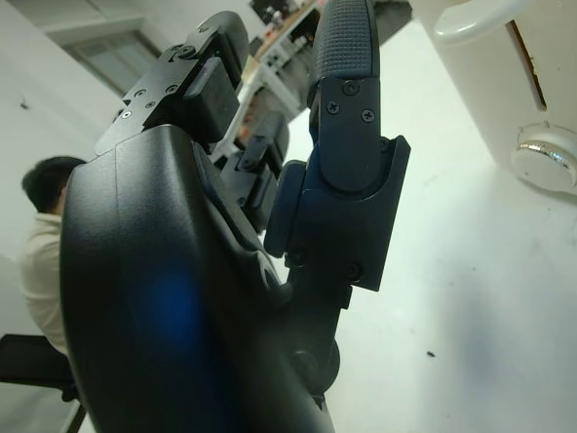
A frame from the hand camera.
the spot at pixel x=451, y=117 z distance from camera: 0.26 meters.
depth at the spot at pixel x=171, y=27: 3.86 meters.
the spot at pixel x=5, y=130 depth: 1.79 meters.
